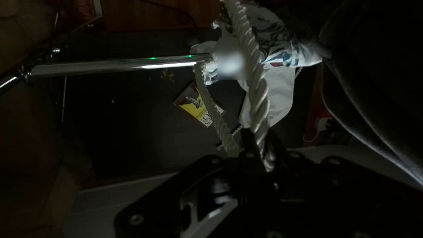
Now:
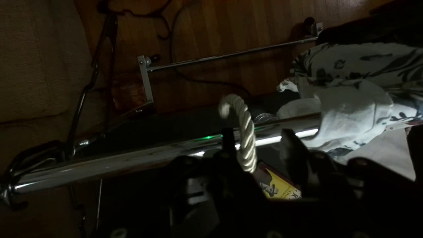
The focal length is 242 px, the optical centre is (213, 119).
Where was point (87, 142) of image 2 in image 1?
[58, 50]
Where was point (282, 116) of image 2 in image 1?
[197, 50]
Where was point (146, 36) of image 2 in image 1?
out of view
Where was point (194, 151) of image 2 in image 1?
[138, 65]
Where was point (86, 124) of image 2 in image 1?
[34, 29]
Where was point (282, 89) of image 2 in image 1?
[214, 26]
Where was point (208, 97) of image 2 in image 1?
[156, 19]
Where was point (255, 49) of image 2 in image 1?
out of view
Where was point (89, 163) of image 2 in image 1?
[75, 64]
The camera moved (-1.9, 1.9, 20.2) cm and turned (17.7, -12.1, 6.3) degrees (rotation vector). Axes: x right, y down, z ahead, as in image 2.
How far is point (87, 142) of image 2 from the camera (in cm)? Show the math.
Same point in image 1: (58, 50)
Lens distortion: small
Corrected for the turn = (58, 50) rotated by (-17.7, 12.1, -6.3) degrees = (124, 142)
Disparity in x = 124 - 87 = 37 px
Pixels from centre = 124 - 213 = -89 px
Depth = (focal length · move right - pixels from centre · move ahead) / disparity = (242 · (-1.9) - (-89) · 20.2) / 37 = (-459.8 - (-1797.8)) / 37 = 1338 / 37 = 36.2 cm
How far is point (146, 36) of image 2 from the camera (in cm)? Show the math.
Same point in image 1: out of view, so can't triangulate
Estimated depth ≈ 100.5 cm
